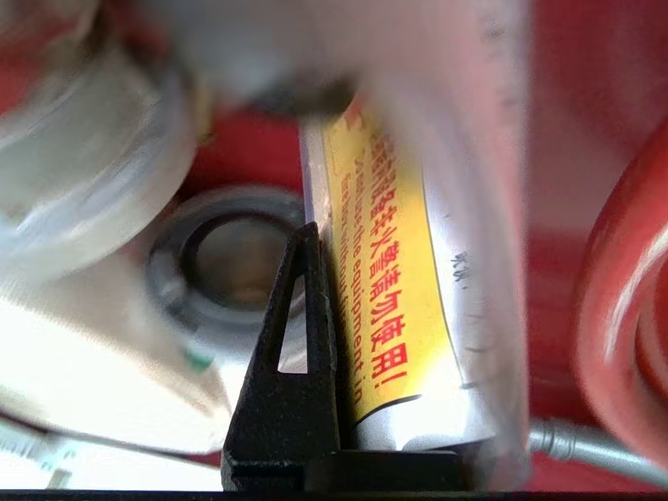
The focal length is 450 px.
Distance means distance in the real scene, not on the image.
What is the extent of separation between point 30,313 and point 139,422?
0.185 m

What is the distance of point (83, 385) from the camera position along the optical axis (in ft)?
0.896

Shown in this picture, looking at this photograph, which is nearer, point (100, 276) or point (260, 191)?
point (100, 276)

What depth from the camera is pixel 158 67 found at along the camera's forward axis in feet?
0.518

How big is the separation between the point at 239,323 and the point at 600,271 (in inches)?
6.22

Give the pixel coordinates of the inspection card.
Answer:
(385, 278)

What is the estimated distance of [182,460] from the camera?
1.278 ft

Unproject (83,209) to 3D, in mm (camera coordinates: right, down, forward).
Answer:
(-78, -13, 134)

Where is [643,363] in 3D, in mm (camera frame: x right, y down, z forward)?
(108, 40, 166)

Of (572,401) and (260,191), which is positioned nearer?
(260,191)

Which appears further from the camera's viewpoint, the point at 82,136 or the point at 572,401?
the point at 572,401

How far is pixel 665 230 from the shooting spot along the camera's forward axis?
0.371ft

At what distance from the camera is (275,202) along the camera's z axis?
278 millimetres

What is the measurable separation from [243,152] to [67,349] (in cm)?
14.4

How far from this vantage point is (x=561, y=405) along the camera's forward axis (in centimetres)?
41.7

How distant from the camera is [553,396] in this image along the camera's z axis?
0.423 metres

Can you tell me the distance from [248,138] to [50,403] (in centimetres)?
24.6

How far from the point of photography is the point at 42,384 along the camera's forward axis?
273 mm
